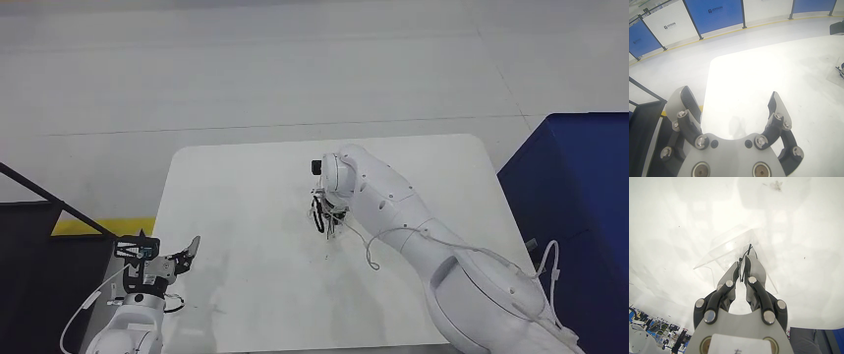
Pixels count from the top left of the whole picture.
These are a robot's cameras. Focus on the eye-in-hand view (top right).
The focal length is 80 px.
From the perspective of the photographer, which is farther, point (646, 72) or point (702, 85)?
point (646, 72)

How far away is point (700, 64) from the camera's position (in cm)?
176.3

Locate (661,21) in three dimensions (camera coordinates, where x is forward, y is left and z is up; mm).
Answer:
(2118, 2114, 1980)

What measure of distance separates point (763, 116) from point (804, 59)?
0.315 meters

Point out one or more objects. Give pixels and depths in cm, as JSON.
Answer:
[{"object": "blue partition panel", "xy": [715, 10], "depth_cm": 209.6}, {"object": "white partition panel", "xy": [669, 25], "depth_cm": 225.0}]

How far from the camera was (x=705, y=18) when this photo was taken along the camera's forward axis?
2.218m

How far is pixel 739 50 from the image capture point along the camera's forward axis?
1744 mm

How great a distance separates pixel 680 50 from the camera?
7.977 feet

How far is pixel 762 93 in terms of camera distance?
27.4 centimetres

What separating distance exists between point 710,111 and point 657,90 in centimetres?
194.9

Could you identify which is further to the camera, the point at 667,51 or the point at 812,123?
the point at 667,51

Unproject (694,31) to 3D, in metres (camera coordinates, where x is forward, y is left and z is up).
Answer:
(2.466, 1.233, 1.827)

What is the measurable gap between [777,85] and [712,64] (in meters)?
0.325

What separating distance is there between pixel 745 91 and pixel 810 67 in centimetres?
27.3

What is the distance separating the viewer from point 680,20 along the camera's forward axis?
7.149 ft

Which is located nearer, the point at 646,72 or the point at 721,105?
the point at 721,105

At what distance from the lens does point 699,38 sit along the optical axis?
2.643m

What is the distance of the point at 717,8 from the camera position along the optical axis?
2.053 meters
